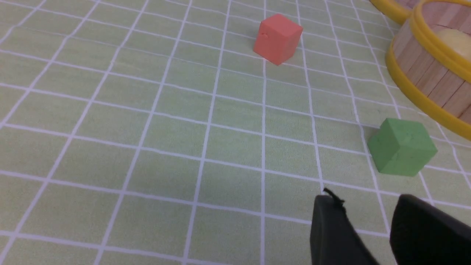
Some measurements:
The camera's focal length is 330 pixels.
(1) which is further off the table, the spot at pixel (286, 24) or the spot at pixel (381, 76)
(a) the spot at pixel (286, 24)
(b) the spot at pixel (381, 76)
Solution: a
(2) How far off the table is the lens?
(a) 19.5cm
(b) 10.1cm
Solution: a
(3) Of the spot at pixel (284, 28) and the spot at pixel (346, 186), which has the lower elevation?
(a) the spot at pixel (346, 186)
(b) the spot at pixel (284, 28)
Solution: a
